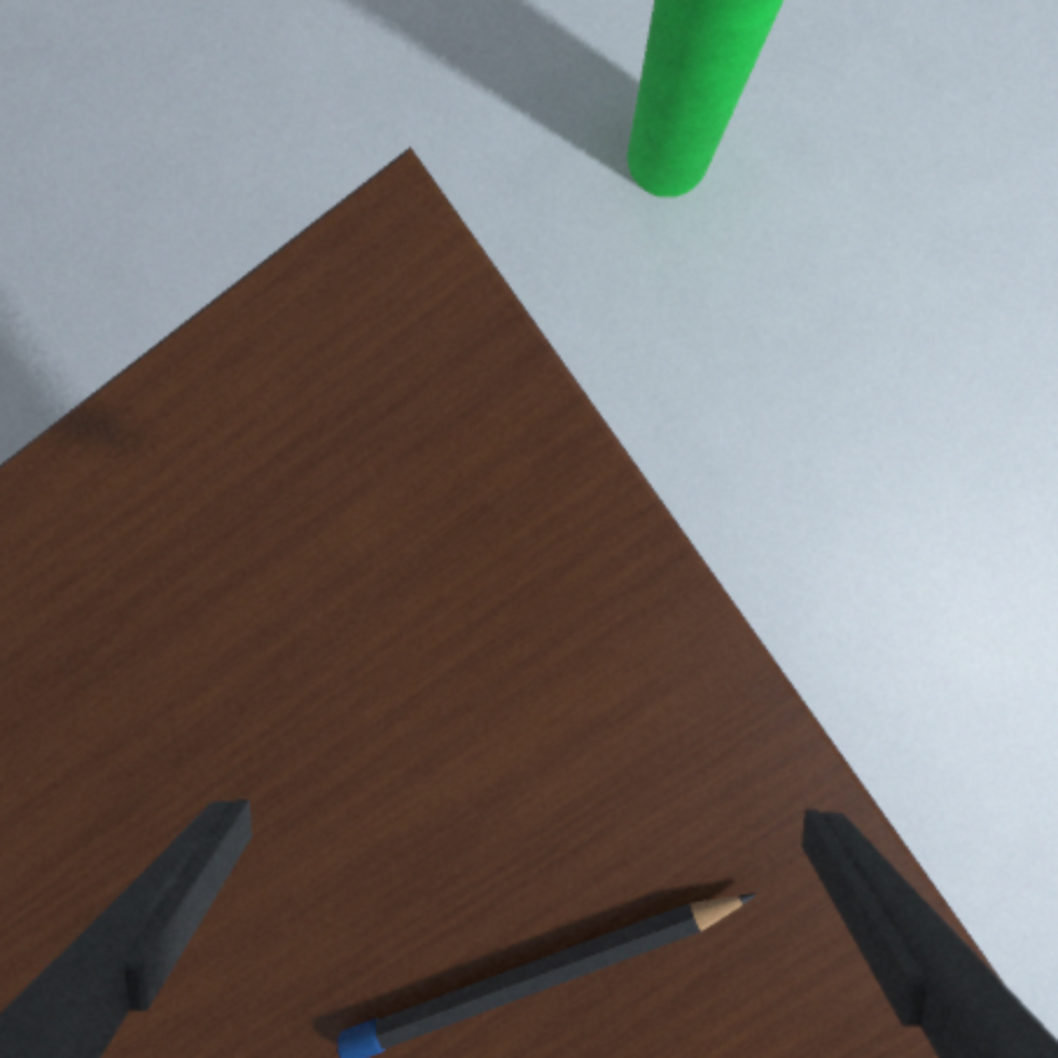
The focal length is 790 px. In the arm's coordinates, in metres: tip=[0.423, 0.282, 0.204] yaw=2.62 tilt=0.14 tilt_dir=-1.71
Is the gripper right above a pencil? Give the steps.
Pencil: at (533, 977)
Spot straight below the gripper: (550, 632)
Offset right in the image ~ -0.003 m
Offset up in the image ~ -0.097 m
Image right, in the arm's axes = (cos(yaw), sin(yaw)) = (cos(2.62), sin(2.62)) = (-0.867, 0.498)
Image up, in the arm's axes = (-sin(yaw), cos(yaw)) = (-0.498, -0.867)
Move = offset right * image right + offset up * image up = -0.003 * (-0.867, 0.498) + (-0.097) * (-0.498, -0.867) = (0.051, 0.083) m
New position = tip + move = (0.423, 0.282) + (0.051, 0.083) = (0.474, 0.365) m
Distance to move = sqrt(0.051**2 + 0.083**2) = 0.097 m
Lined up (within 0.02 m)? 0.097 >= 0.02, so no
